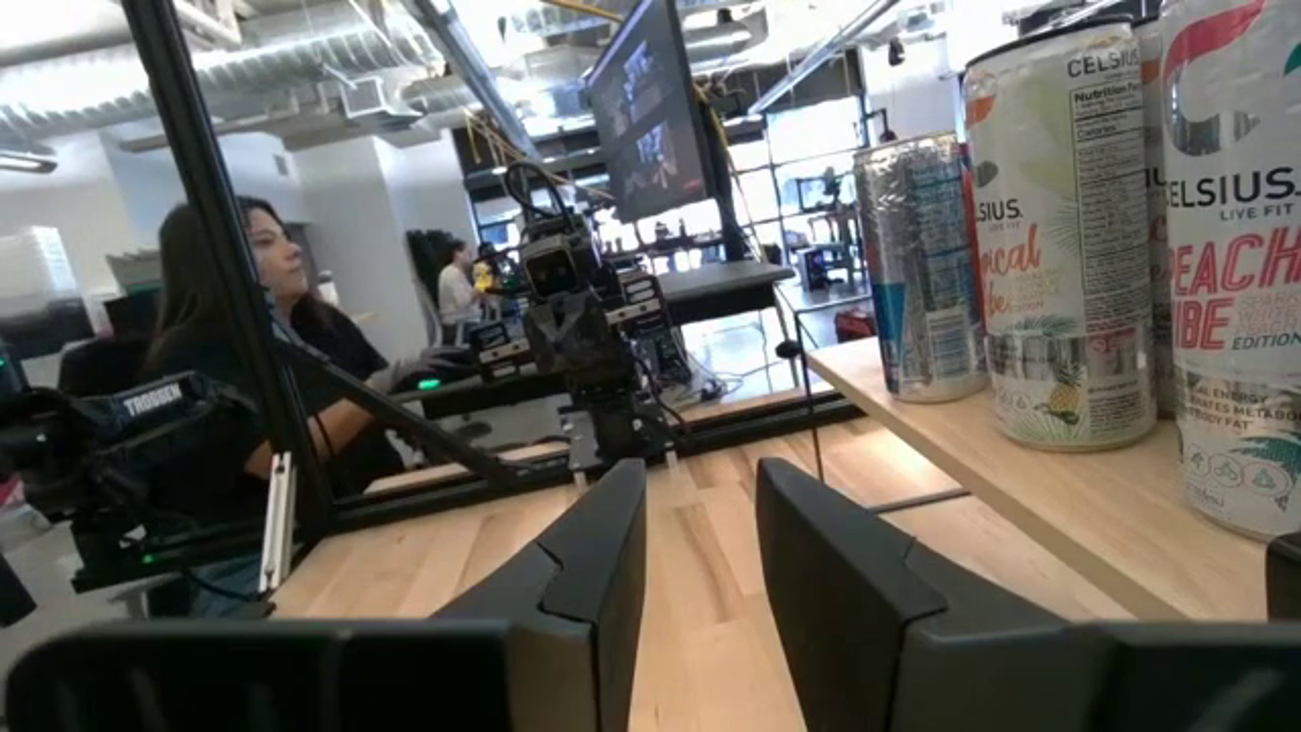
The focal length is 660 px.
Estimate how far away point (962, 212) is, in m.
0.330
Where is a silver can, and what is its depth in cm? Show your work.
Location: (909, 169)
Opposite edges: (905, 142), (938, 402)
Apparent size = sqrt((938 - 905)^2 + (402 - 142)^2) = 262 px
Real size ≈ 13.4 cm
Distance = focal length * real size / apparent size = 660 * 13.4 / 262 = 33.8 cm
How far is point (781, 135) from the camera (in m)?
4.785
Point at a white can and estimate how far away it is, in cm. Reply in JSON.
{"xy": [1049, 88], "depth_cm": 22.5}
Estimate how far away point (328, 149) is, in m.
4.670
